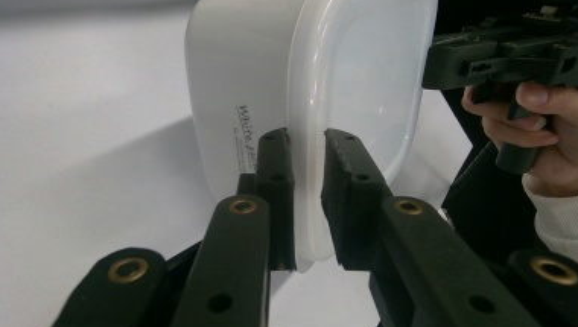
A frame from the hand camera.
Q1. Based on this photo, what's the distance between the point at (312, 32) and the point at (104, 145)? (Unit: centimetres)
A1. Approximately 12.2 centimeters.

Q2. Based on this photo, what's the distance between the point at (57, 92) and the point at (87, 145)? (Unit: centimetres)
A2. Approximately 3.0 centimeters.

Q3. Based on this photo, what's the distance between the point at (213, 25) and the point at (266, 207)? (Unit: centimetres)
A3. Approximately 9.6 centimeters.

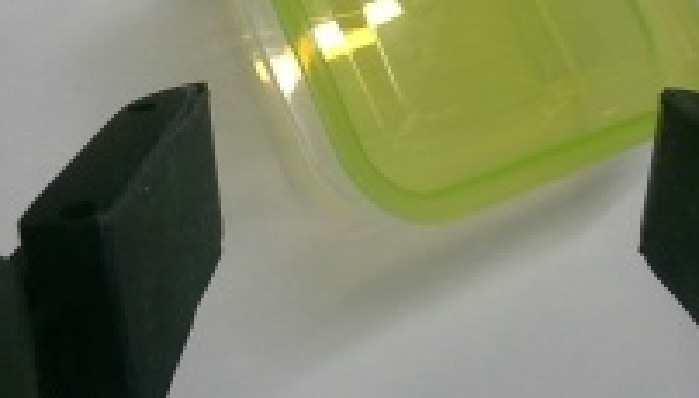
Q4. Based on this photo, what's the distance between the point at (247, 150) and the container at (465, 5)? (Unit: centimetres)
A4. Approximately 10.1 centimeters.

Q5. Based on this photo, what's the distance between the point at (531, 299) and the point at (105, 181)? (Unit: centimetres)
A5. Approximately 17.9 centimeters.

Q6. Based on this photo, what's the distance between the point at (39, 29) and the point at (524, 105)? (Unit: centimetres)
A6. Approximately 15.4 centimeters.

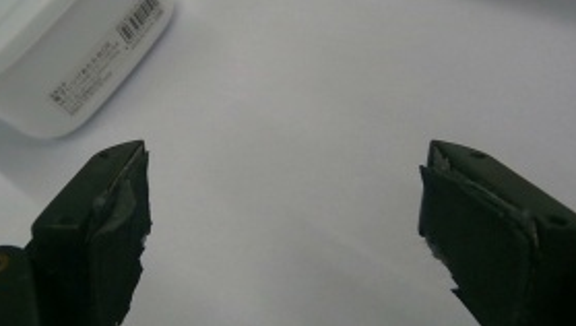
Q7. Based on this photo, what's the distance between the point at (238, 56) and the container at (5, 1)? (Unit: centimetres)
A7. Approximately 10.0 centimeters.

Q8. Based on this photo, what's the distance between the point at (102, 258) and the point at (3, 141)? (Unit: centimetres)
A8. Approximately 19.0 centimeters.

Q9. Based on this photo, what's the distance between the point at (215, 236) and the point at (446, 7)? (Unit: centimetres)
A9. Approximately 13.8 centimeters.

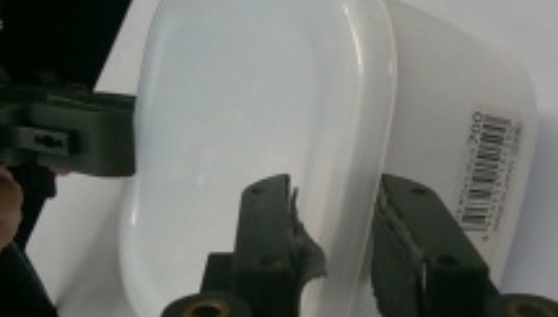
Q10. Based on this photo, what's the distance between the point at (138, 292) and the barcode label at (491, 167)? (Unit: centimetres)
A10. Approximately 13.1 centimeters.

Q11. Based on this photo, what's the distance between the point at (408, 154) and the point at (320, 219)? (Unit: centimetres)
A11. Approximately 2.4 centimeters.

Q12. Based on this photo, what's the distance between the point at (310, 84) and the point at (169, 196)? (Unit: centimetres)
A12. Approximately 9.5 centimeters.

